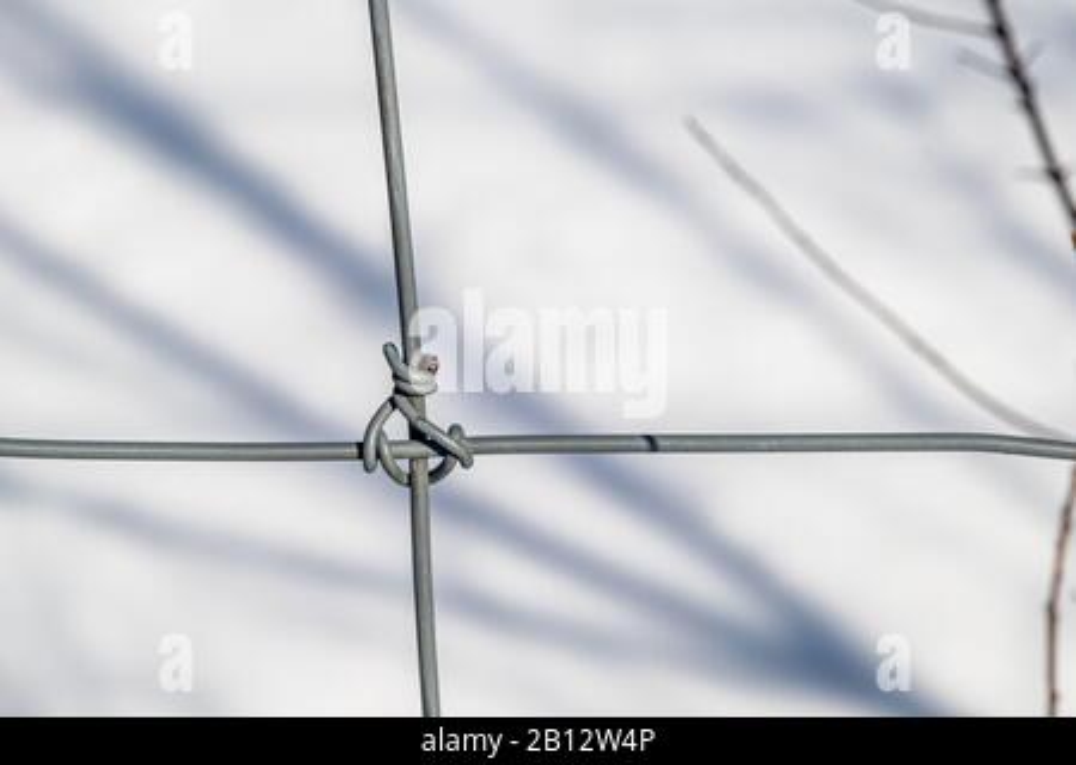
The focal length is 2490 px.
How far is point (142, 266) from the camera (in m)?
0.477
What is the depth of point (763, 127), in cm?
47.8
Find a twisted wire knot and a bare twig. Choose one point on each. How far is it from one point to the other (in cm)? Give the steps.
Twisted wire knot: pixel (429, 431), depth ≈ 36.4 cm
Bare twig: pixel (864, 290), depth ≈ 47.5 cm
Gap across the image ≈ 8.2 cm
Depth gap = 47.5 - 36.4 = 11.1 cm
Distance = √(gap across the image² + depth gap²) = √(8.2² + 11.1²) = 13.8 cm
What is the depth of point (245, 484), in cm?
48.2
